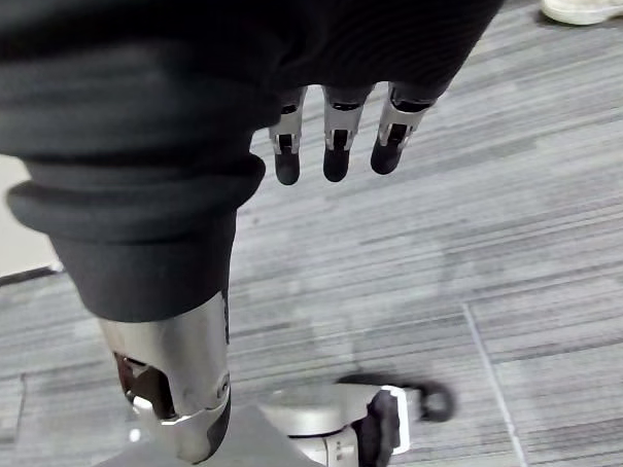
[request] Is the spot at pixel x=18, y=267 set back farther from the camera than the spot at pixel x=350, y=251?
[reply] yes
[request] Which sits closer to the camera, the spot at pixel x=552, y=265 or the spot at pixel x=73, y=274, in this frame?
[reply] the spot at pixel x=73, y=274
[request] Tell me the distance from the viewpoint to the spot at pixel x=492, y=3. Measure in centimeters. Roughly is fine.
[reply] 7 cm
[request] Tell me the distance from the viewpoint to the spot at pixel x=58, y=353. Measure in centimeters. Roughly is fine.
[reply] 66 cm
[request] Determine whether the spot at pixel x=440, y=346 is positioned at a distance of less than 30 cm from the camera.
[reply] no
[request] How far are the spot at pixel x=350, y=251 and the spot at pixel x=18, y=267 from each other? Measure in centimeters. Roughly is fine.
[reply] 85 cm
